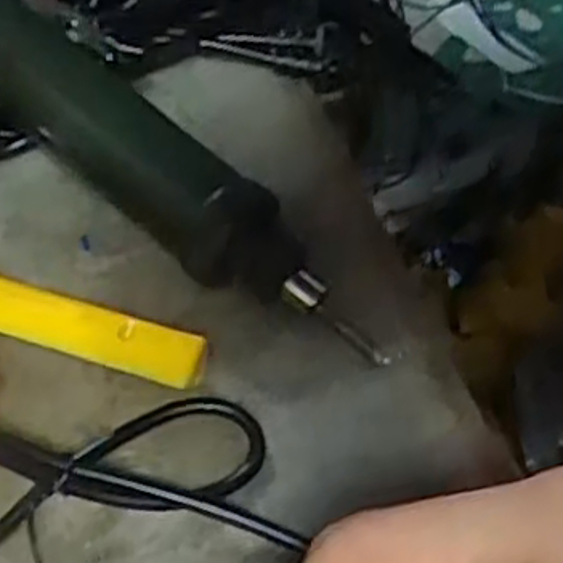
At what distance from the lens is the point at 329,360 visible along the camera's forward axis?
37.5 cm

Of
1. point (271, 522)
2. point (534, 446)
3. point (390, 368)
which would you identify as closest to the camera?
point (271, 522)

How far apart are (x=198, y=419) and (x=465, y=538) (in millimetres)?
155

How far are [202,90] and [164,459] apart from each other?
192 mm

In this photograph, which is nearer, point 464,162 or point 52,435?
point 52,435

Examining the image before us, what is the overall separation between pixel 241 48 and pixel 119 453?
21.0 centimetres

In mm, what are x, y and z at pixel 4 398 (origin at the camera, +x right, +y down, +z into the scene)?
(-102, 43, 369)

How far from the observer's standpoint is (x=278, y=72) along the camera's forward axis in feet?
1.551

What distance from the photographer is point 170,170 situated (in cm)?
37.6

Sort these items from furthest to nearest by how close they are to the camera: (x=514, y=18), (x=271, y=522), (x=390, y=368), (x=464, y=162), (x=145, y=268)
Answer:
(x=514, y=18)
(x=464, y=162)
(x=145, y=268)
(x=390, y=368)
(x=271, y=522)

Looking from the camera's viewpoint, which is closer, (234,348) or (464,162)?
(234,348)

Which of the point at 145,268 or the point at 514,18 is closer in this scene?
the point at 145,268

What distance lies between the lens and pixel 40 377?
36.8 cm

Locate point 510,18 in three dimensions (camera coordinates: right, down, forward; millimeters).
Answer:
(381, -439, 1756)

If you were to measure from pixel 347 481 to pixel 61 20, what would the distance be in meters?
0.218

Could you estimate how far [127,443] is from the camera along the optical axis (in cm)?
35.3

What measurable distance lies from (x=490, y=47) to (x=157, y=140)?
145.7cm

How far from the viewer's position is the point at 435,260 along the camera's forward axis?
4.441 feet

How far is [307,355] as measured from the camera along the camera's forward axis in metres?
0.375

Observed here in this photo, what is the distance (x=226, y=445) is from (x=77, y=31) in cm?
18.5

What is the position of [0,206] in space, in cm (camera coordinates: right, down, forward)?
(-12.1, -3.3, 43.3)

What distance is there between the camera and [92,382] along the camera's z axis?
1.199ft

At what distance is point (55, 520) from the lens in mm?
342
